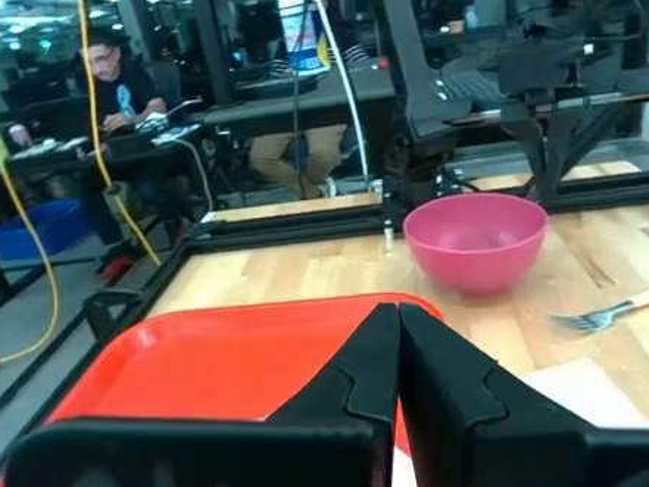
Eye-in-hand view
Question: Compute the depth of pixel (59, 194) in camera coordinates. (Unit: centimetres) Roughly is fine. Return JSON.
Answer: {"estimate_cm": 347}

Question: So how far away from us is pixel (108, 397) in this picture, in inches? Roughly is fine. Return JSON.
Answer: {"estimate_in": 18}

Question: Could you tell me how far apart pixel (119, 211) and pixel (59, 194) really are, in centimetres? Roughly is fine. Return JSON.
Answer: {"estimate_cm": 120}

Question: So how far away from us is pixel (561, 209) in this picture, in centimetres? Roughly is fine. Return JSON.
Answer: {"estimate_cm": 65}

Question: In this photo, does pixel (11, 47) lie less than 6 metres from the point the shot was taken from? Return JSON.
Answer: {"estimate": true}

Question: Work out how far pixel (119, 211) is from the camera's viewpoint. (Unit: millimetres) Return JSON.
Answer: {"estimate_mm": 2597}

